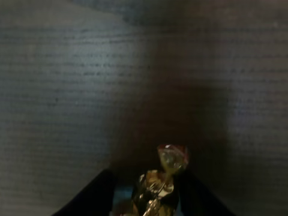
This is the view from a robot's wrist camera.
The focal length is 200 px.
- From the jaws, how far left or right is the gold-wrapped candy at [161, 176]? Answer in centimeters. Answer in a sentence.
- Compared with the fingertips, the gold-wrapped candy at [161, 176] sits off to the side by 0.5 cm to the right.
